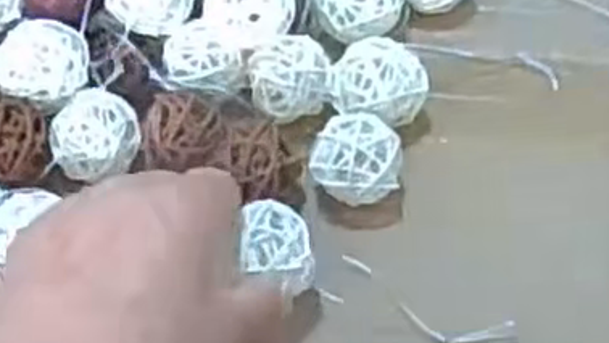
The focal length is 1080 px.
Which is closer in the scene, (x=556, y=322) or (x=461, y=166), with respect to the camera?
(x=556, y=322)

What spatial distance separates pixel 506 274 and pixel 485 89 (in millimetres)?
100

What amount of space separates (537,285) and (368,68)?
4.51 inches

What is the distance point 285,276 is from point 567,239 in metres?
0.126

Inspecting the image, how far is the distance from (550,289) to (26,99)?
0.230 meters

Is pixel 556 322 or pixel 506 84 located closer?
pixel 556 322

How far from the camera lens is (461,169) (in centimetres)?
47.1

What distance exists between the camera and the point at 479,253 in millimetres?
445

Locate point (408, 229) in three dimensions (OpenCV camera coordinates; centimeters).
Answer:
(4.3, 2.4, 45.3)

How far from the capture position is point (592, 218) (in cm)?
45.5

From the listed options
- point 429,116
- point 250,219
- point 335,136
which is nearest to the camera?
point 250,219

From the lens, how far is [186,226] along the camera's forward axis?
35.4 cm

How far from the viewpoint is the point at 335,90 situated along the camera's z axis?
471 millimetres

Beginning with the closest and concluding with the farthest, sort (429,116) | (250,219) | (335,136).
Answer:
(250,219) < (335,136) < (429,116)

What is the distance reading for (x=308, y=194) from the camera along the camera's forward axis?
46.2cm

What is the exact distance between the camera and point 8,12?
482 millimetres

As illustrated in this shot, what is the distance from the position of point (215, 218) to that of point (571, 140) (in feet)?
0.618

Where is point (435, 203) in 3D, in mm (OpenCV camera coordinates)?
(55, 14, 460)

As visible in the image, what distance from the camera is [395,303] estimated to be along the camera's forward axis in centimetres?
42.9

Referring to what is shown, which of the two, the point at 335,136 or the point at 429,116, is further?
the point at 429,116

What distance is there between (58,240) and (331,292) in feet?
0.433

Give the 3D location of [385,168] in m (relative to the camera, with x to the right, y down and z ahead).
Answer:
(0.033, -0.001, 0.442)

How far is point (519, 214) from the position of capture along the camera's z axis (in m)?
0.456
